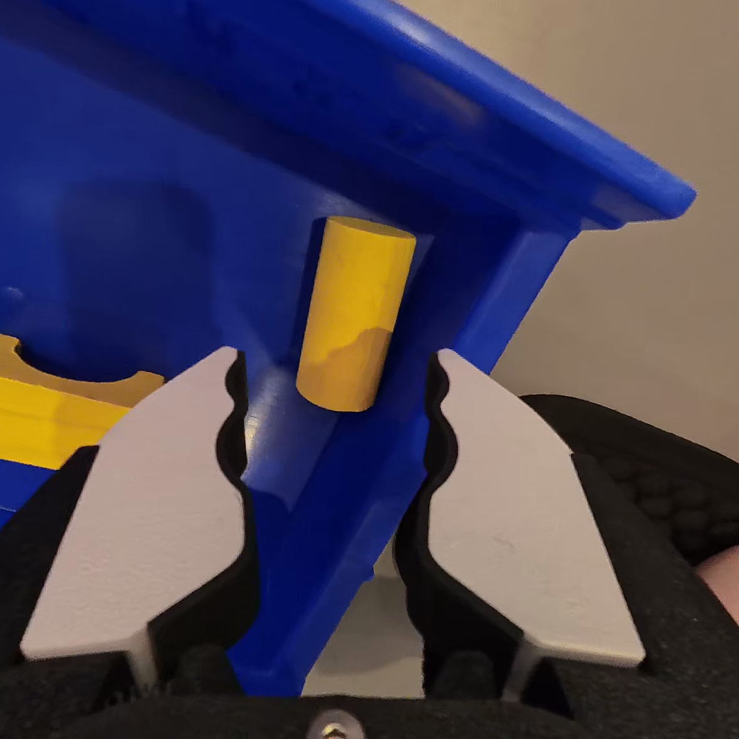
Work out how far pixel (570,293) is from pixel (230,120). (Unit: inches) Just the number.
5.5

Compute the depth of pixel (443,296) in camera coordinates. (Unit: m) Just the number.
0.169

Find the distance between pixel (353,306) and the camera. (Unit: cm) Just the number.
16.3

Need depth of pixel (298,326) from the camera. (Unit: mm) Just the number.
193

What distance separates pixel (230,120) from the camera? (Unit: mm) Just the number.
163

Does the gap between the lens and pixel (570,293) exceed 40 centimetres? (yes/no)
no

